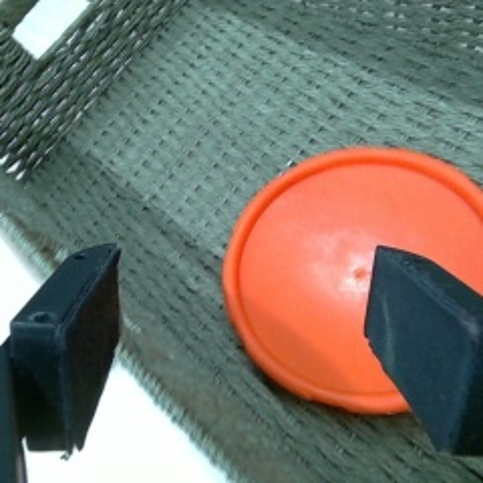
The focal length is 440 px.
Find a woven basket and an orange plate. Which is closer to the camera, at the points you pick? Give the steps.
Woven basket: pixel (117, 139), depth ~ 36.0 cm
Orange plate: pixel (363, 198), depth ~ 24.7 cm
Comparison: 24.7 < 36.0
Answer: orange plate
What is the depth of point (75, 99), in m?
0.366
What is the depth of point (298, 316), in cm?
23.5
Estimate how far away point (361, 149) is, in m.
0.250
